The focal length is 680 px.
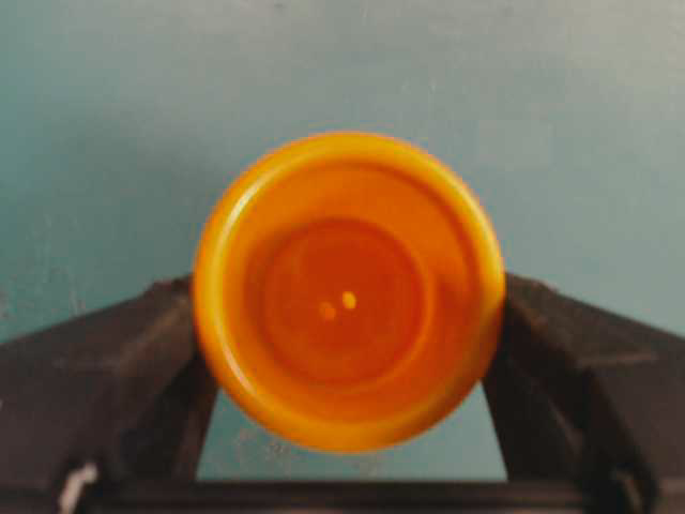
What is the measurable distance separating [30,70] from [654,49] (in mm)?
232

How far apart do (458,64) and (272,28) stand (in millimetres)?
70

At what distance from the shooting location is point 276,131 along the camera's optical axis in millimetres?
246

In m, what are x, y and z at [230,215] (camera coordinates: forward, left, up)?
(0.121, 0.018, 0.007)

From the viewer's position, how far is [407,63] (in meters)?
0.251

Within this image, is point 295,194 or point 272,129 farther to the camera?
point 272,129

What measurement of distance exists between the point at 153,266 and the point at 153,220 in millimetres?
16

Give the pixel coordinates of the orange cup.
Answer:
[347, 289]

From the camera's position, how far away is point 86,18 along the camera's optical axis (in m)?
0.246

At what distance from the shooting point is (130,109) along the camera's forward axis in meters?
0.243

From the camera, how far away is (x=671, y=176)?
0.827ft

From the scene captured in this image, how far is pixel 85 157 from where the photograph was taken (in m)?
0.240

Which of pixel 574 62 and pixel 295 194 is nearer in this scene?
pixel 295 194

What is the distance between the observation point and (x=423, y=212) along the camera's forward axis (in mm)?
135

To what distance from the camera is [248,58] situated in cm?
24.8

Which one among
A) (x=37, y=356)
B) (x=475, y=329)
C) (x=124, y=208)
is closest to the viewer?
(x=37, y=356)

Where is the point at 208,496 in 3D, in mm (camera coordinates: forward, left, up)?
(77, 14, -28)

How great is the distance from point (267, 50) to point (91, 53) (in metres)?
0.063
